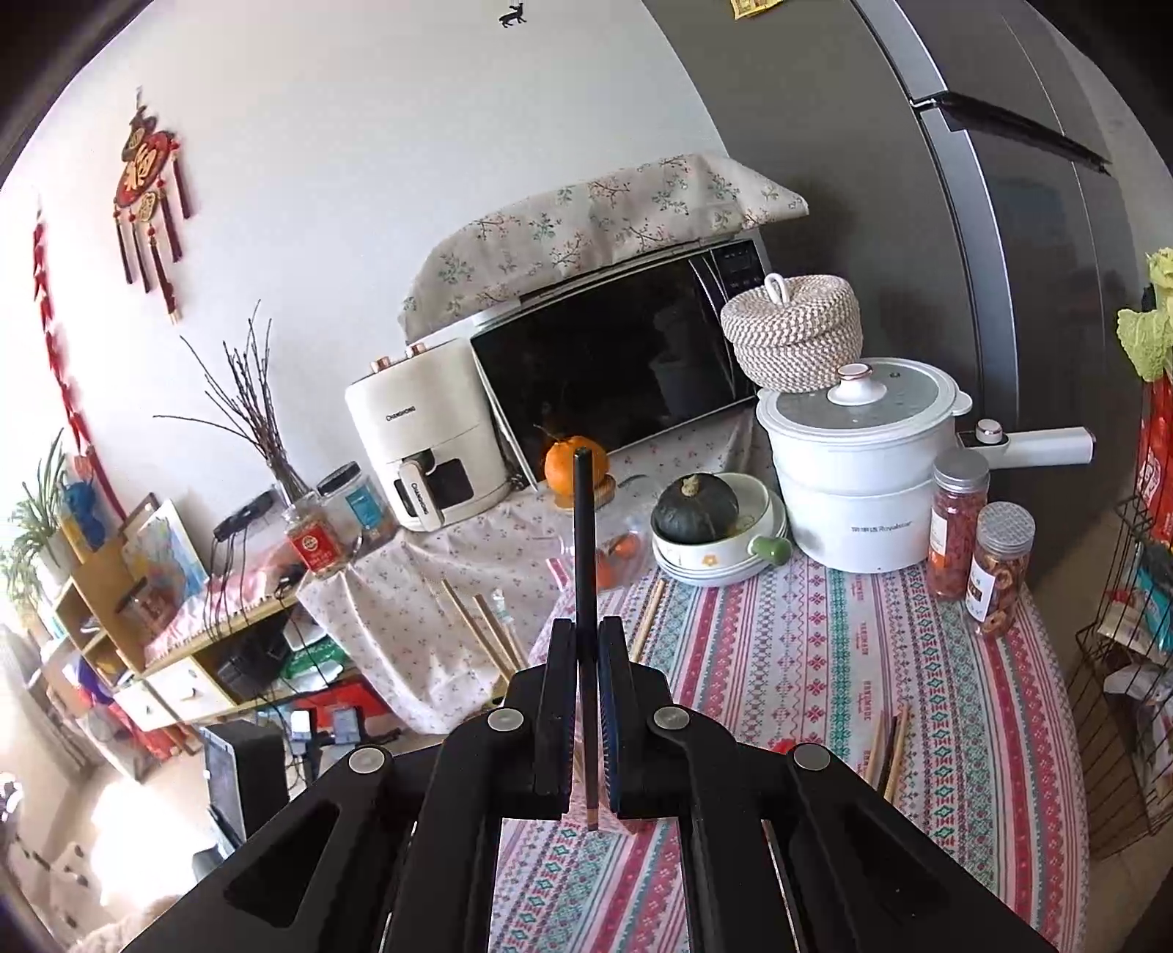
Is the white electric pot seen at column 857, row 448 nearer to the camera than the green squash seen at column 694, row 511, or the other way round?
The white electric pot
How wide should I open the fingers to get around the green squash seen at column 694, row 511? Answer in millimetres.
98 millimetres
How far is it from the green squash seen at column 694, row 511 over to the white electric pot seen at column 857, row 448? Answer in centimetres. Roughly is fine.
20 centimetres
